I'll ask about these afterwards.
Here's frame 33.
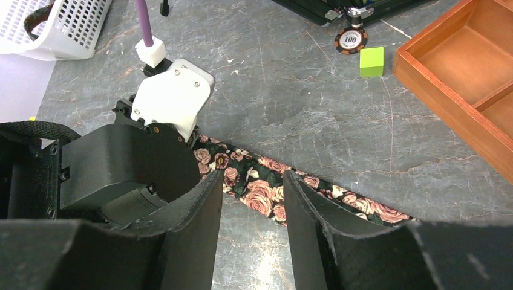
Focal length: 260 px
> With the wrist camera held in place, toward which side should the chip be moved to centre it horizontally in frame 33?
left
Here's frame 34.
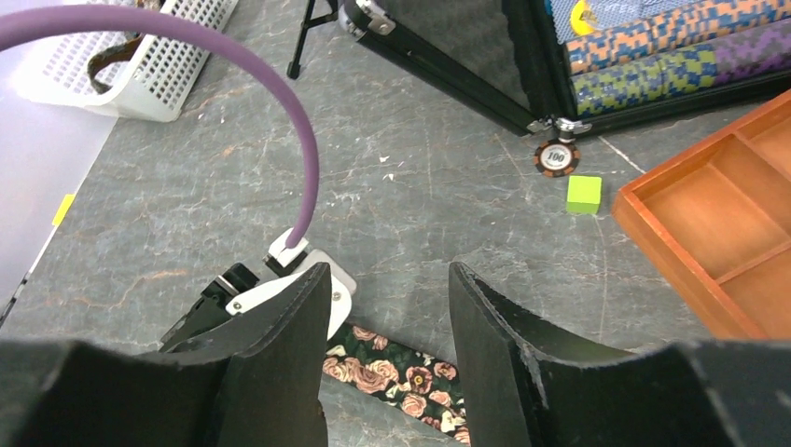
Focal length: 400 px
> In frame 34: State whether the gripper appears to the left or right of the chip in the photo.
left
